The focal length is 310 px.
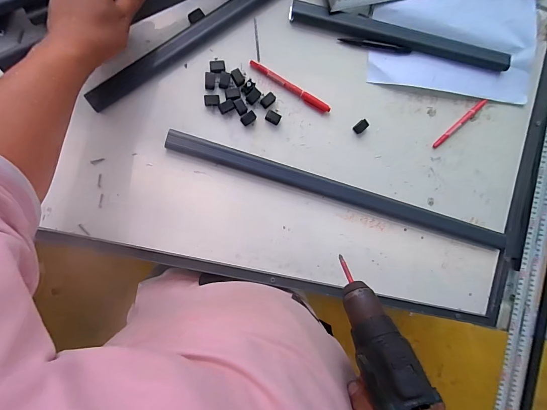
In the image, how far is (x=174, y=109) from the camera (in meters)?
0.456

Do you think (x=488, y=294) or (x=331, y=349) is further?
(x=488, y=294)

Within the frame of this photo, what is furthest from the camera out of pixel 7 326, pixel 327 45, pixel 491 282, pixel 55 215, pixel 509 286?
pixel 509 286

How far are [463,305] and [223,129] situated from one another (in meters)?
0.502

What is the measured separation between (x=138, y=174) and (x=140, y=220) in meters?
0.069

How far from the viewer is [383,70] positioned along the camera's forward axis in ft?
1.626

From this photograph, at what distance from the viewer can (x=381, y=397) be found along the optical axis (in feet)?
0.940

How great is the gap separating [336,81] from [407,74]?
4.80 inches

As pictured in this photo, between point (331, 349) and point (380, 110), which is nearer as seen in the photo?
point (331, 349)

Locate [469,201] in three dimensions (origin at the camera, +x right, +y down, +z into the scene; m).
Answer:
(0.337, -0.006, 0.540)

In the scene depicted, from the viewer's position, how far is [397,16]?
19.62 inches

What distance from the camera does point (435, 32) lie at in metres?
0.521

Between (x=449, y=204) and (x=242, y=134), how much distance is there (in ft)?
1.200

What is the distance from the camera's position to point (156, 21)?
1.447 feet

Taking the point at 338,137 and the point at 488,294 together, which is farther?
the point at 488,294

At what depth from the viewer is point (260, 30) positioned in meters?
0.473

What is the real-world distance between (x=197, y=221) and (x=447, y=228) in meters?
0.420

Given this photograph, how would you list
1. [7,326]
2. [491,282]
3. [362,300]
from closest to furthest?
1. [7,326]
2. [362,300]
3. [491,282]

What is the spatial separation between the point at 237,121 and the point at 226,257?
0.682 ft

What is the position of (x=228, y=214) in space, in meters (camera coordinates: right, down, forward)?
(-0.070, 0.015, 0.486)

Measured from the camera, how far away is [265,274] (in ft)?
1.600

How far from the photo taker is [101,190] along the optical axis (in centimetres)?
45.0

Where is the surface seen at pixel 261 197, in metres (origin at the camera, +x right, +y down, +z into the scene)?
(-0.018, -0.012, 0.486)
